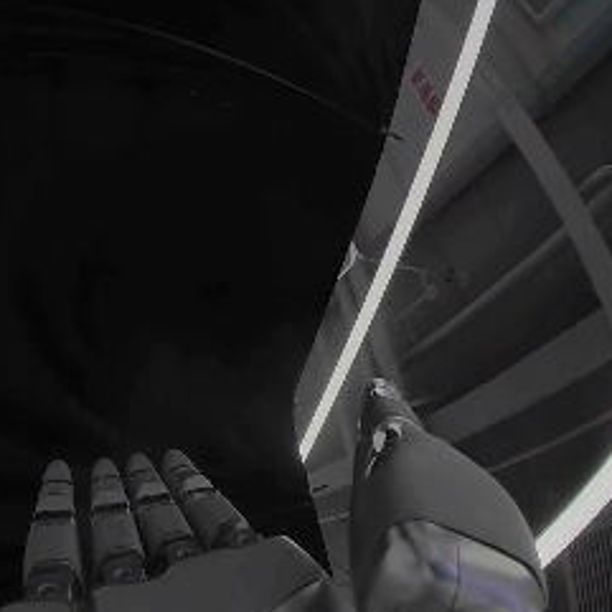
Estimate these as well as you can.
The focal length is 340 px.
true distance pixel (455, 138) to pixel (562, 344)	1.20m.
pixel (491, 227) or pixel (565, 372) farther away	Pixel (491, 227).
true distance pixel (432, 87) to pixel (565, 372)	1.66m.
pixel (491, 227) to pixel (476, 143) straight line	0.45m.
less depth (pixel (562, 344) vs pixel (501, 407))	Pixel (562, 344).
